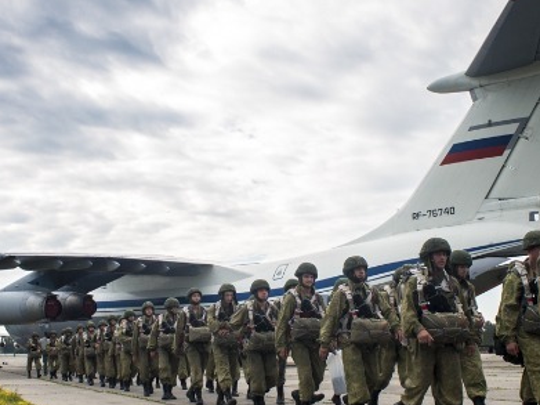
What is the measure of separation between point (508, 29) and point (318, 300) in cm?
713

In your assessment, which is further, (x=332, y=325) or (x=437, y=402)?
(x=332, y=325)

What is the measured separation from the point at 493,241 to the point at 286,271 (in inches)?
298

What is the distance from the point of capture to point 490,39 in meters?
13.9

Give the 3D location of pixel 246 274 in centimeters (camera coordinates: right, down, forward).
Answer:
(-77, 234, 2296)

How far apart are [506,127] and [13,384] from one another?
1363cm

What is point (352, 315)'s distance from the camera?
8.41 meters

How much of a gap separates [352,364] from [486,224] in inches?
311

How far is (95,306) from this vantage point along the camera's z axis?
26269mm

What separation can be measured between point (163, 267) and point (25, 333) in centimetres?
888

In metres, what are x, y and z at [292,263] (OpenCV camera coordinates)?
(0.65, 1.80, 20.86)

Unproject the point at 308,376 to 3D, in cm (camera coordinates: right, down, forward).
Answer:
(48, 218, 882)

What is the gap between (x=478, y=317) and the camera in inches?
307

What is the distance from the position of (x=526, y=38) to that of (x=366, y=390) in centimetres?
861

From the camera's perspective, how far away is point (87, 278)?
25.9 m

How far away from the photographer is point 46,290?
2559 cm

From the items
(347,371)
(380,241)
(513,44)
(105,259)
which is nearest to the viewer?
(347,371)

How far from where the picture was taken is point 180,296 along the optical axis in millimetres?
24918

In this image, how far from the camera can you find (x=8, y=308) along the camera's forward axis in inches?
942

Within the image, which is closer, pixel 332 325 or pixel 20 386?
pixel 332 325

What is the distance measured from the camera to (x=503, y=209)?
15160 millimetres

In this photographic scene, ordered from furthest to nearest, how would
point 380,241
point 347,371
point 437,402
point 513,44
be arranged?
point 380,241
point 513,44
point 347,371
point 437,402

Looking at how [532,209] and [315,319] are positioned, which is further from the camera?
[532,209]
